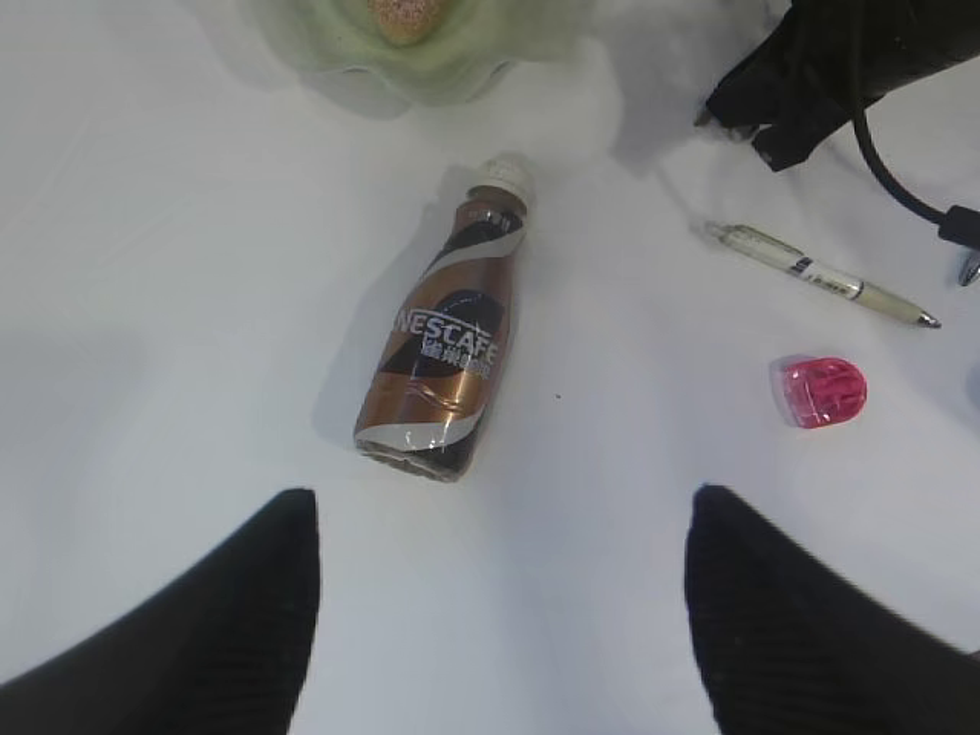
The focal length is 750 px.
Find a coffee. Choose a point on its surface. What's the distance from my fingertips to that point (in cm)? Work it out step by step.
Where the fingertips would meet: at (505, 540), depth ≈ 12.0 cm
Coffee: at (446, 345), depth ≈ 34.9 cm
Forward = object depth − fingertip depth = 34.9 − 12.0 = 22.9 cm
Right of the fingertips ≈ -2.3 cm
Down from the fingertips ≈ -3.0 cm
Distance = √(forward² + right² + down²) = √(22.9² + (-2.3)² + (-3.0)²) = 23.2 cm
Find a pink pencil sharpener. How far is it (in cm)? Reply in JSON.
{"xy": [823, 391], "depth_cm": 41.8}
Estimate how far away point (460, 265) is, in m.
0.369
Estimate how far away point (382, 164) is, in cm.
42.4
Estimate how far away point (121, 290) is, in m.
0.391
